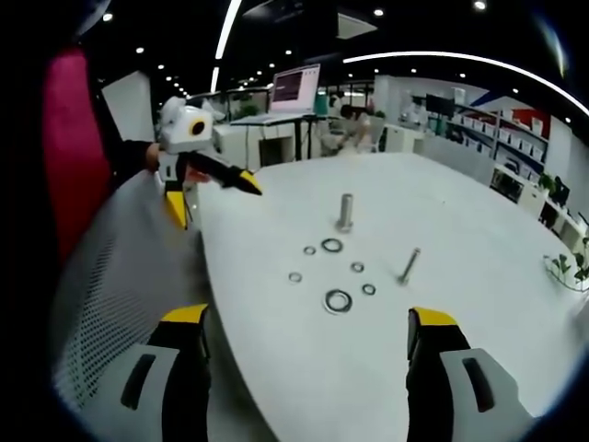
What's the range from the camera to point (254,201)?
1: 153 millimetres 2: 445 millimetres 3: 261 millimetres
2
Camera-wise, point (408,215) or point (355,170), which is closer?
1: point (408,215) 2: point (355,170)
1
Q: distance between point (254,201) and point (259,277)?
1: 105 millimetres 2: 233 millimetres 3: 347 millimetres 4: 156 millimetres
2
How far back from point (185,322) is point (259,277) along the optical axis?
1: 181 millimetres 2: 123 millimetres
1
